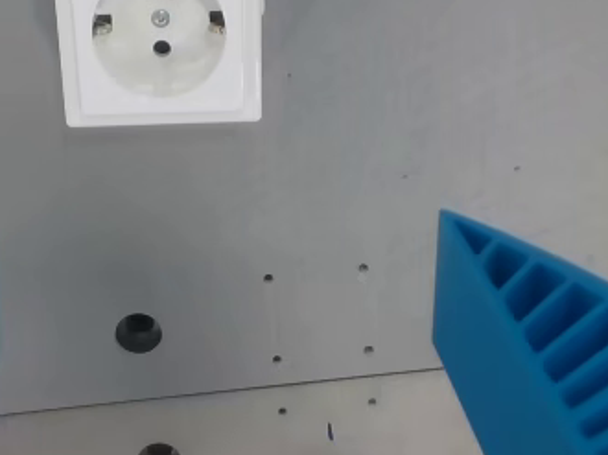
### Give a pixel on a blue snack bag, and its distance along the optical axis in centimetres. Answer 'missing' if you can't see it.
missing

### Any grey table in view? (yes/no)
yes

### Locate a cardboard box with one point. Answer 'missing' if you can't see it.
missing

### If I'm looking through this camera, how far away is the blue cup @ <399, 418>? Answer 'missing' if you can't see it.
missing

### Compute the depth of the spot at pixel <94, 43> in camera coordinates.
around 33.5 centimetres

